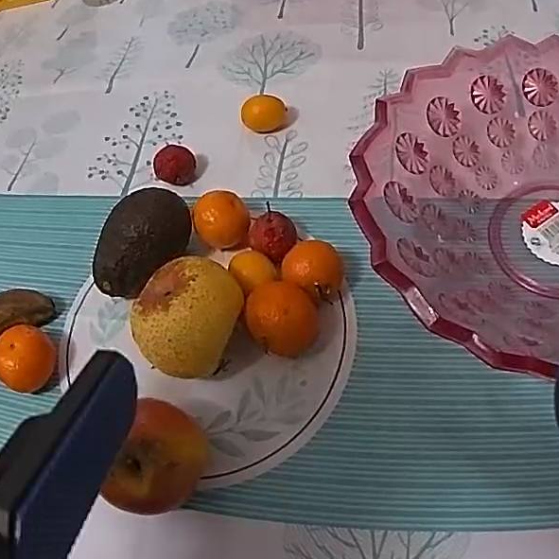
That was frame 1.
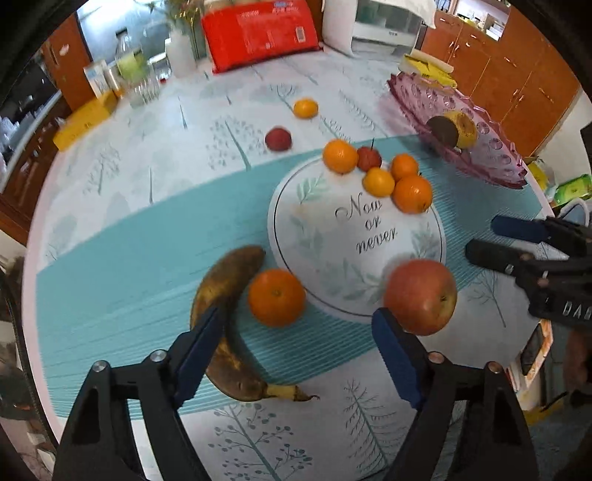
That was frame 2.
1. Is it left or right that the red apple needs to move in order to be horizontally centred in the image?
left
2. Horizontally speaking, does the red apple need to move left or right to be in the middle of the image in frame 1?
right
